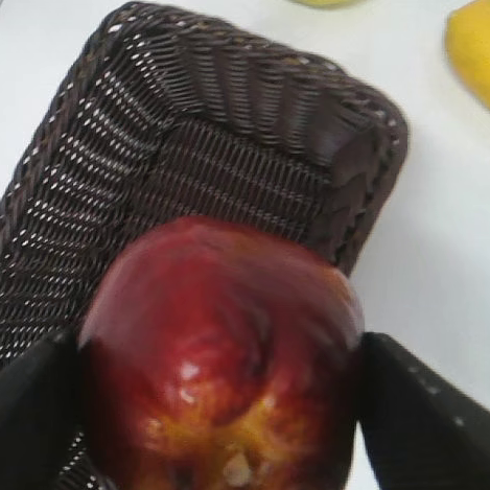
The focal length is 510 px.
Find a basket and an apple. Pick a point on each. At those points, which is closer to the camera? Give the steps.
Basket: pixel (51, 206), depth ≈ 34.2 cm
Apple: pixel (223, 363), depth ≈ 9.0 cm
Compare the depths: 9.0 < 34.2
Closer: apple
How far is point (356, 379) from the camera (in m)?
0.108
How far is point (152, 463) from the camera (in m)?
0.094
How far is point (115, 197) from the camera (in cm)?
38.5
